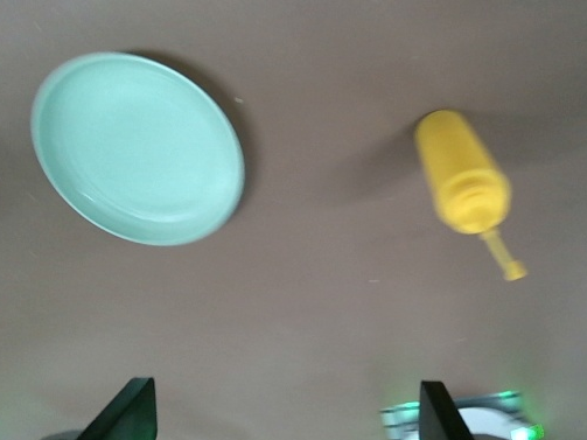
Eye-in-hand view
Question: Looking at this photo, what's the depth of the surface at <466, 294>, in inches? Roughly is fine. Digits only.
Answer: 21

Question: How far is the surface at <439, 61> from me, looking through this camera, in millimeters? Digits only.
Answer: 389

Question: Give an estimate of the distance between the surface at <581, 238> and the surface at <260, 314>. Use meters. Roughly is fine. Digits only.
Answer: 0.38

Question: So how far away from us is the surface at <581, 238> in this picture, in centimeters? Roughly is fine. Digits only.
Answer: 47

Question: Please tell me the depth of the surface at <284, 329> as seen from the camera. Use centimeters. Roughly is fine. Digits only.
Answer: 59

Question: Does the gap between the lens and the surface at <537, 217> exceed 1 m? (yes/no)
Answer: No.

